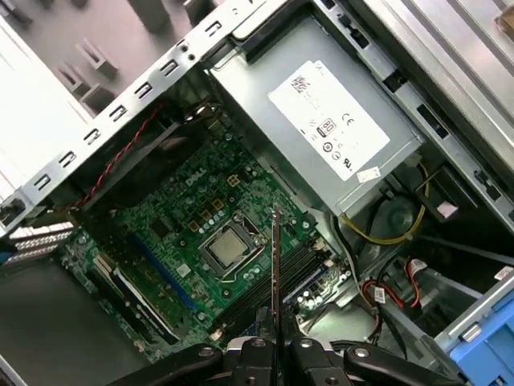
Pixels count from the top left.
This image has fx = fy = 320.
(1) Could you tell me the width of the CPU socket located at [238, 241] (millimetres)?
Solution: Around 66 mm.
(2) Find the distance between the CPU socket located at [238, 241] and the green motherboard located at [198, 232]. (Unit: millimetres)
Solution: Around 46 mm.
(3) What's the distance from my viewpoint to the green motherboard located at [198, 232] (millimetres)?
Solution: Around 359 mm.
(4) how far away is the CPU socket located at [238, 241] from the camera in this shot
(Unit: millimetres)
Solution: Around 353 mm.
